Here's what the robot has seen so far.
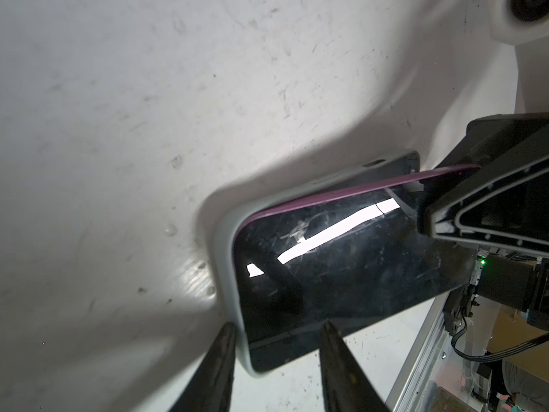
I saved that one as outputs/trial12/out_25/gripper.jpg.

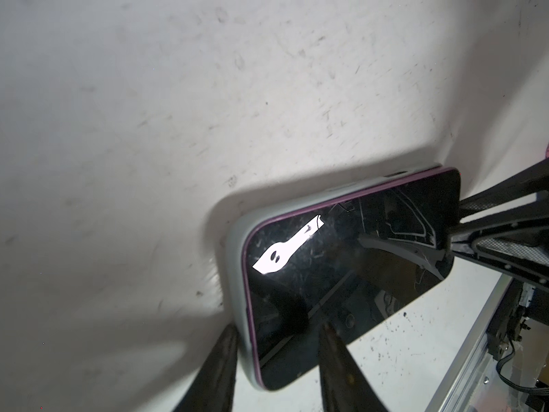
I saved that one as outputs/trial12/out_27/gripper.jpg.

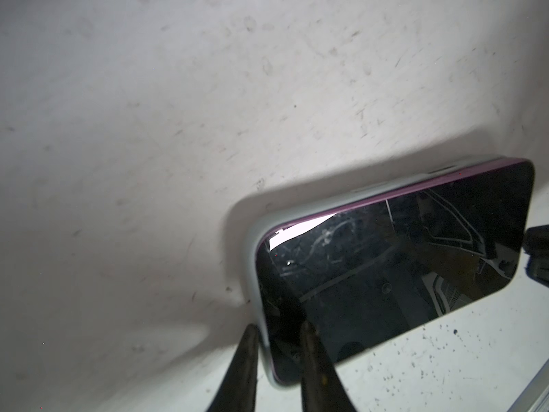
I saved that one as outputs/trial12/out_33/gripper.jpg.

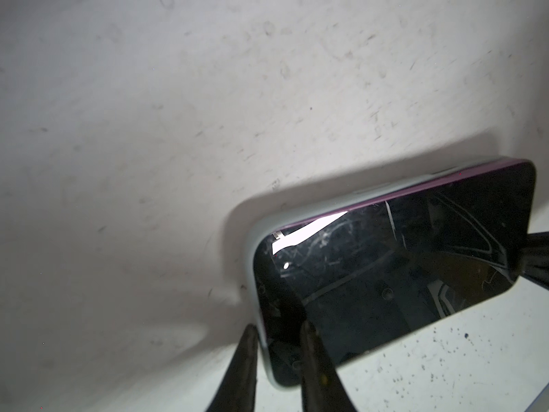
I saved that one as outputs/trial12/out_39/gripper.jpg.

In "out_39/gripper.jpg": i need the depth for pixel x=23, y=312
Roughly 7.3 cm
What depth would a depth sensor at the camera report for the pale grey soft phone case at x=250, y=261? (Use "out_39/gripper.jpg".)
Roughly 8.4 cm
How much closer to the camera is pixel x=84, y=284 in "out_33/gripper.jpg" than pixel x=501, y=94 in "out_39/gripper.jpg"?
3.9 cm
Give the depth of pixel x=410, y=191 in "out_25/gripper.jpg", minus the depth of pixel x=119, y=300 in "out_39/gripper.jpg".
3.8 cm
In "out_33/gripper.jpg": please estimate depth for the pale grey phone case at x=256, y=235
Roughly 8.6 cm
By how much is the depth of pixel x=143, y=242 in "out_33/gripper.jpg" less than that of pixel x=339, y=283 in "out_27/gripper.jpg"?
2.9 cm
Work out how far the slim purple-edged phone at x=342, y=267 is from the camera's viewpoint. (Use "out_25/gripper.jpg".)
Roughly 11.5 cm
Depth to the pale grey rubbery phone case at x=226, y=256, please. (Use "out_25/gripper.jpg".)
Roughly 8.6 cm
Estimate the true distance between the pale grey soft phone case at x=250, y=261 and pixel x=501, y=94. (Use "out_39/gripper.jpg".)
Roughly 14.5 cm
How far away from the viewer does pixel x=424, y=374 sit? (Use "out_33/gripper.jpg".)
Roughly 15.1 cm
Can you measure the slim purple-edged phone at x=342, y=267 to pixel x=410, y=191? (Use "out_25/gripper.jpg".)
Roughly 5.1 cm
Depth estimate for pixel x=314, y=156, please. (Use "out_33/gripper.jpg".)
Roughly 9.0 cm
